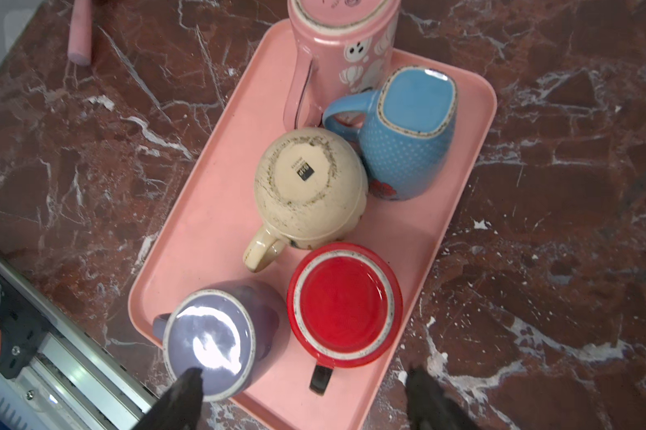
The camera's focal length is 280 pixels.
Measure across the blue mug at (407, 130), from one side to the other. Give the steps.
Physical span ≈ 8.0 cm
Edge pixels: (379, 90), (437, 172)
Span in pixels = √((437 − 379)² + (172 − 90)²) = 100 px
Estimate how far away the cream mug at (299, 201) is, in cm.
23.1
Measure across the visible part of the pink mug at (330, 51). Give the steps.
Physical span ≈ 7.9 cm
Edge pixels: (297, 50), (391, 53)
Span in pixels = √((391 − 297)² + (53 − 50)²) = 94 px
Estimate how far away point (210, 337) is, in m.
0.205
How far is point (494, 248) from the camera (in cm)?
26.3
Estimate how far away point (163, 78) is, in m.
0.372
